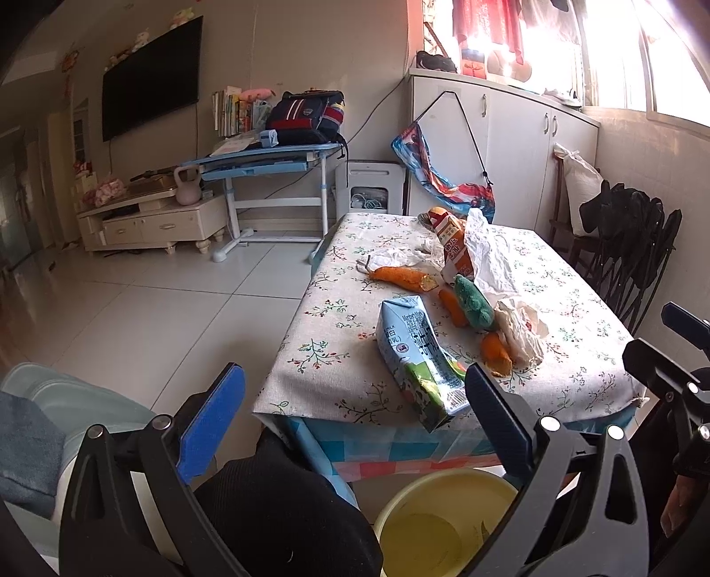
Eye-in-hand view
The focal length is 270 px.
(1) Quick one: depth of pixel (x=308, y=101), in feet? Answer in a sentence.
Solution: Seen from the camera, pixel (x=308, y=101) lies at a depth of 3 ft.
(2) In terms of distance from the camera, does pixel (x=489, y=72) exceed pixel (x=138, y=190)? Reply YES or NO.
Solution: NO.
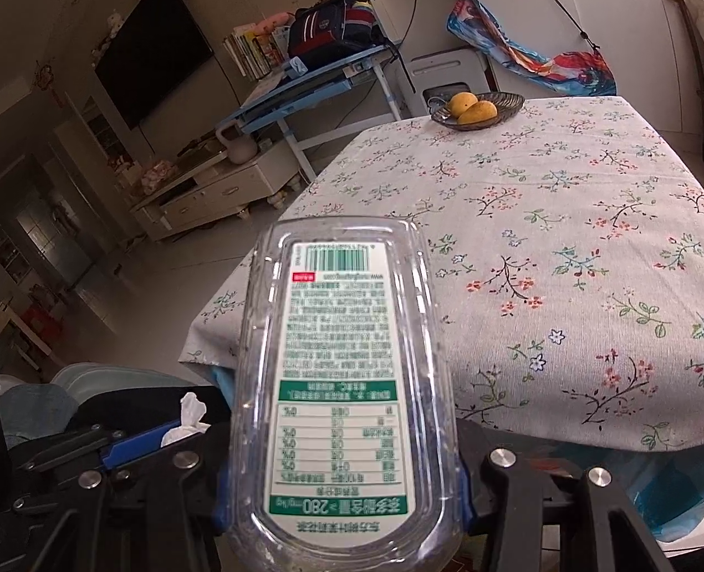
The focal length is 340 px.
(3) Quick one: depth of pixel (x=388, y=114), in feet? Answer in a sentence.
Solution: Seen from the camera, pixel (x=388, y=114) lies at a depth of 4 ft.
(4) In terms of distance from the camera, does pixel (x=312, y=289) exceed pixel (x=152, y=213)? Reply YES or NO.
Solution: NO.
